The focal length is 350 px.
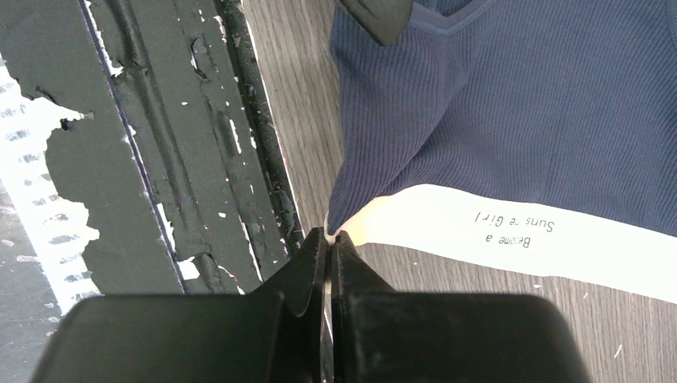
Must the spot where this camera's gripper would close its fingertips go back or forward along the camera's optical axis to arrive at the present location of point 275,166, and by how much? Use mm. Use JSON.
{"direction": "forward", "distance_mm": 34}

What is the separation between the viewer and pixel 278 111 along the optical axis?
177 mm

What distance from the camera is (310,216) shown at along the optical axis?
0.618ft

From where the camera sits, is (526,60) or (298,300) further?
(526,60)

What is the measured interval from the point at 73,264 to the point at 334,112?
158mm

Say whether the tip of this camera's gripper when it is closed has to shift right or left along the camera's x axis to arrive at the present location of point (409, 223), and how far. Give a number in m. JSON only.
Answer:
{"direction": "right", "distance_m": 0.043}

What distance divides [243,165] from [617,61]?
0.207m

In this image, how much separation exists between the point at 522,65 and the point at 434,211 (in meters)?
0.089

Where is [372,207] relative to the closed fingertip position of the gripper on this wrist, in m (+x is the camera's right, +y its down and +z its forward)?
(0.022, -0.012, 0.027)

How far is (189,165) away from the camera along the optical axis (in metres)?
0.177

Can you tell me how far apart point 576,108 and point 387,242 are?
125 mm

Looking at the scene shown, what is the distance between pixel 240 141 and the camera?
0.583 feet

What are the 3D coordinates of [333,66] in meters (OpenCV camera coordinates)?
(0.000, -0.065, 0.174)

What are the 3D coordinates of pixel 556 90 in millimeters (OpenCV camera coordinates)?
(119, -56, 182)

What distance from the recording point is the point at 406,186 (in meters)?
0.177

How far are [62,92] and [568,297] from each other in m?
0.299

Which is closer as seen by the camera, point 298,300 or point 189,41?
point 298,300

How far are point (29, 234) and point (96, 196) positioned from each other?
0.041m

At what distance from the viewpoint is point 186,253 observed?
0.185m

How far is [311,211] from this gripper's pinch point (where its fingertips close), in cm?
4.1

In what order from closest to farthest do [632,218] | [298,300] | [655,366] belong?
[298,300]
[632,218]
[655,366]

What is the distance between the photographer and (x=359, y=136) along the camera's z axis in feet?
0.509

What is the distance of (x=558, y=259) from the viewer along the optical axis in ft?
0.651

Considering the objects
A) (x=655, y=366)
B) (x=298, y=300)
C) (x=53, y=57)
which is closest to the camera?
(x=298, y=300)

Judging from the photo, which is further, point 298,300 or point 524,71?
point 524,71

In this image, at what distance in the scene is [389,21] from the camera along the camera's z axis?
0.114 meters

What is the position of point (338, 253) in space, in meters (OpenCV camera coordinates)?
(0.002, 0.019, 0.113)
